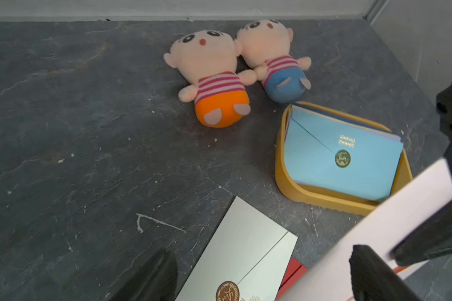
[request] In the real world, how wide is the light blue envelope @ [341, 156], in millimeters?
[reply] Around 114 mm
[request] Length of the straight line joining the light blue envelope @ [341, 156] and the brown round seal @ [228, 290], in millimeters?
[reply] Around 258 mm
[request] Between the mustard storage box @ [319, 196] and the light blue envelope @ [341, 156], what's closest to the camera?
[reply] The mustard storage box
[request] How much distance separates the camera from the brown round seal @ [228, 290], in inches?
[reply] Around 12.6 in
